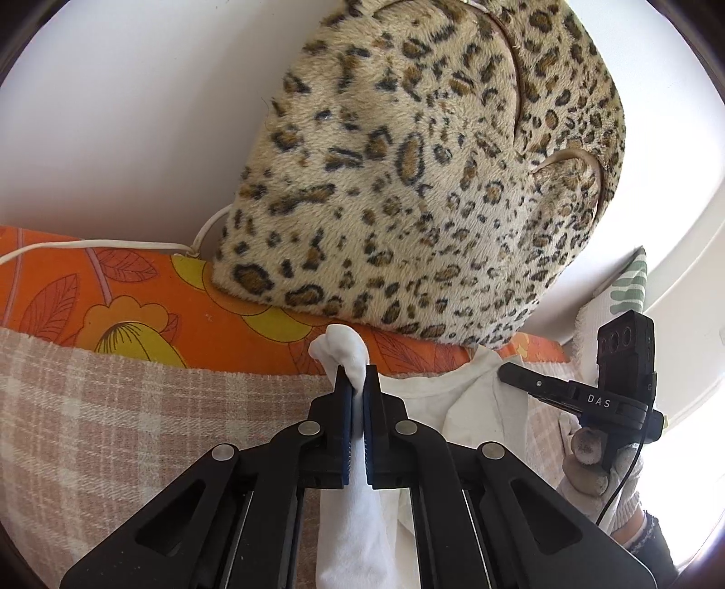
1. What's the camera depth reading for the spot at x=469, y=207? No need to be exact. Use a full sentence.
The camera's distance to the spot at x=469, y=207 comes out to 188 mm.
2. Which of these is closer to the viewer: the spot at x=426, y=75 or the spot at x=481, y=288? Use a full sentence.
Between the spot at x=481, y=288 and the spot at x=426, y=75, the nearer to the camera turns out to be the spot at x=426, y=75.
3. At what distance from the camera does the spot at x=190, y=292 appear? No need to be exact. Use a full sentence.
In camera coordinates, the spot at x=190, y=292 has a depth of 160 mm.
4. Is the spot at x=395, y=340 less than 530 mm out from the lens? Answer yes or no.
Yes.
5. Which sits further from the lens, the spot at x=512, y=313 or the spot at x=453, y=103? Use a full sentence.
Seen from the camera, of the spot at x=453, y=103 and the spot at x=512, y=313 the further one is the spot at x=512, y=313.
6. Say how far the spot at x=426, y=75 is from the spot at x=469, y=207. No need to be exact. Use a full sentence.
The spot at x=469, y=207 lies at a distance from the spot at x=426, y=75 of about 102 mm.
